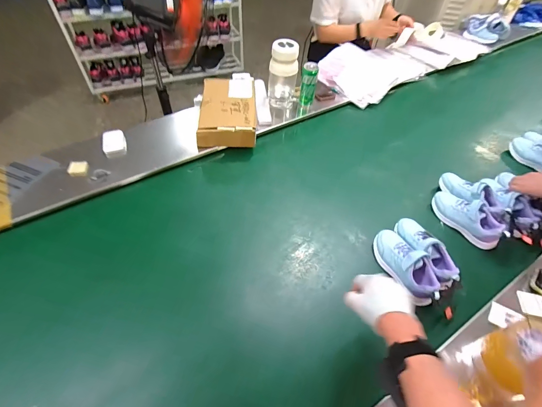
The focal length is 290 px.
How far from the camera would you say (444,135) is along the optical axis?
1190 millimetres

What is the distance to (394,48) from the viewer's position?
4.325ft

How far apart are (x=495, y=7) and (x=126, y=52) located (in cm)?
199.4

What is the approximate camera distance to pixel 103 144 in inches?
33.28

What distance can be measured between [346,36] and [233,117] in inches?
28.55

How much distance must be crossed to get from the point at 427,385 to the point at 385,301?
14.3cm

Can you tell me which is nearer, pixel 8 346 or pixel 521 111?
pixel 8 346

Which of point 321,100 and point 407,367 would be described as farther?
point 321,100

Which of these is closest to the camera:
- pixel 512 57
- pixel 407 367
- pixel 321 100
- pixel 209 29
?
pixel 407 367

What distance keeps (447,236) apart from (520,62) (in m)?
1.313

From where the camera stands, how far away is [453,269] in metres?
0.640

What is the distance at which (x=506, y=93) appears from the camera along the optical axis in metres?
1.351

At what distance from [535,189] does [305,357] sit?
69.1 cm

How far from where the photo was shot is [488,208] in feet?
2.438

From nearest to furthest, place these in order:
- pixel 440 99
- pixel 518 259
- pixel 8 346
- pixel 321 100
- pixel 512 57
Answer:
pixel 518 259
pixel 8 346
pixel 321 100
pixel 440 99
pixel 512 57

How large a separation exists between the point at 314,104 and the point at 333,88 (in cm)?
9.6

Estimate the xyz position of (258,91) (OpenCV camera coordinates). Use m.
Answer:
(-0.043, -0.401, 1.044)

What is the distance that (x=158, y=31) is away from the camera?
1.208 m

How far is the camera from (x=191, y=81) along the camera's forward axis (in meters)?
2.013

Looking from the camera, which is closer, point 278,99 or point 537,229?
point 537,229

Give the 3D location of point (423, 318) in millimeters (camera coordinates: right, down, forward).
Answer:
(335, 252, 639)

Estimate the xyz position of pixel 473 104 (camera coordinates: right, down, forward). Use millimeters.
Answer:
(890, -434, 1283)

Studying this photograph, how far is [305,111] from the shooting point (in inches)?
41.55
